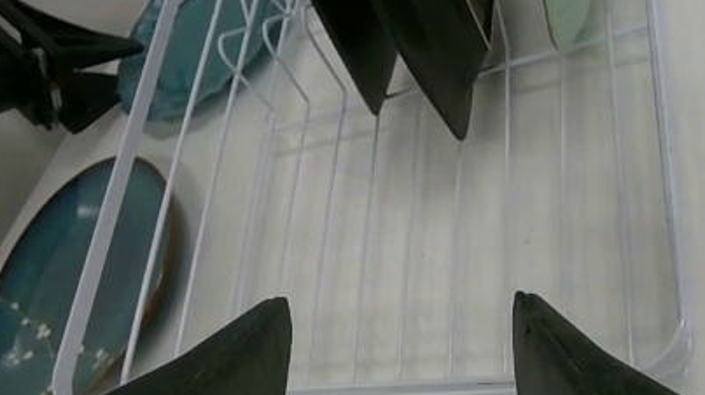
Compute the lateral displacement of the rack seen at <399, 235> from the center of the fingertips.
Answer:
left by 0.009 m
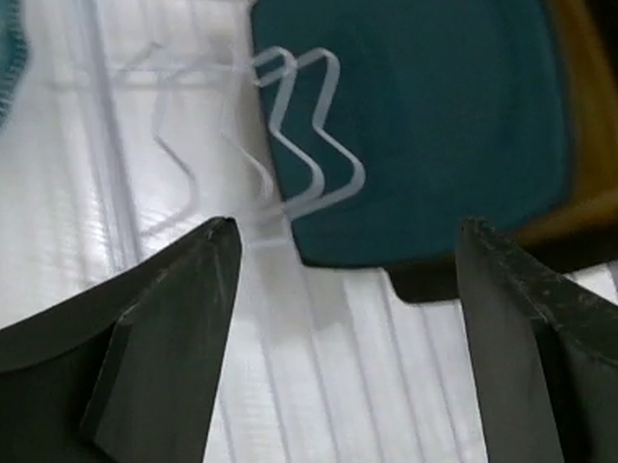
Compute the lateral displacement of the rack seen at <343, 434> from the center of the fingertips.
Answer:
left by 0.009 m
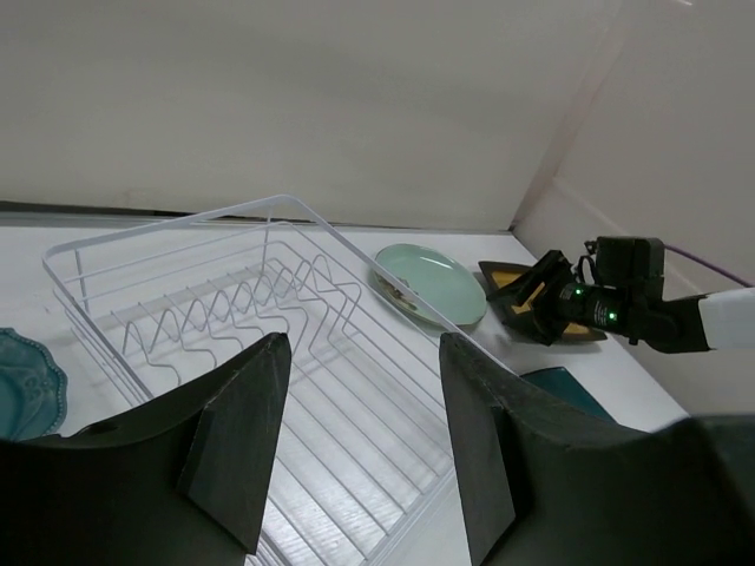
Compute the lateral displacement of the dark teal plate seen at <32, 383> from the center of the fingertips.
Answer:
left by 0.308 m
